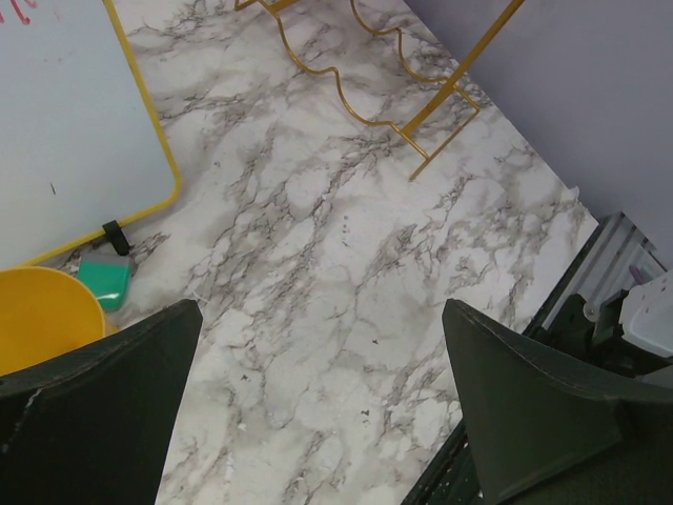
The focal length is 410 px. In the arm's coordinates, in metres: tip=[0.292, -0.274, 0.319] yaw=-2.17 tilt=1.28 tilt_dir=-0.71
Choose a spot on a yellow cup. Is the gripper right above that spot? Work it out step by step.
Yellow cup: pixel (53, 316)
Spot straight below the gripper: (230, 384)
Offset right in the image: about -0.140 m
Offset up in the image: about 0.033 m
Image right, in the arm's axes = (cos(yaw), sin(yaw)) = (cos(-2.17), sin(-2.17)) = (-0.564, -0.826)
Image up, in the arm's axes = (-sin(yaw), cos(yaw)) = (0.826, -0.564)
Move = offset right * image right + offset up * image up = -0.140 * (-0.564, -0.826) + 0.033 * (0.826, -0.564) = (0.106, 0.097) m
New position = tip + move = (0.292, -0.274) + (0.106, 0.097) = (0.398, -0.177) m
Length of the move = sqrt(0.106^2 + 0.097^2) = 0.144 m
Lined up (within 0.02 m)? 0.144 >= 0.02, so no
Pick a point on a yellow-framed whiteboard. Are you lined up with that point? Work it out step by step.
Yellow-framed whiteboard: pixel (87, 162)
Spot straight below the gripper: (230, 384)
Offset right in the image: about -0.148 m
Offset up in the image: about 0.170 m
Image right, in the arm's axes = (cos(yaw), sin(yaw)) = (cos(-2.17), sin(-2.17)) = (-0.564, -0.826)
Image up, in the arm's axes = (-sin(yaw), cos(yaw)) = (0.826, -0.564)
Move = offset right * image right + offset up * image up = -0.148 * (-0.564, -0.826) + 0.170 * (0.826, -0.564) = (0.224, 0.026) m
New position = tip + move = (0.292, -0.274) + (0.224, 0.026) = (0.516, -0.248) m
Length of the move = sqrt(0.224^2 + 0.026^2) = 0.226 m
Lined up (within 0.02 m)? 0.226 >= 0.02, so no
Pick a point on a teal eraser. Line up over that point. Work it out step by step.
Teal eraser: pixel (106, 274)
Spot straight below the gripper: (230, 384)
Offset right in the image: about -0.126 m
Offset up in the image: about 0.092 m
Image right, in the arm's axes = (cos(yaw), sin(yaw)) = (cos(-2.17), sin(-2.17)) = (-0.564, -0.826)
Image up, in the arm's axes = (-sin(yaw), cos(yaw)) = (0.826, -0.564)
Move = offset right * image right + offset up * image up = -0.126 * (-0.564, -0.826) + 0.092 * (0.826, -0.564) = (0.147, 0.052) m
New position = tip + move = (0.292, -0.274) + (0.147, 0.052) = (0.439, -0.222) m
Length of the move = sqrt(0.147^2 + 0.052^2) = 0.156 m
Lined up to begin with (within 0.02 m)? 0.156 >= 0.02, so no
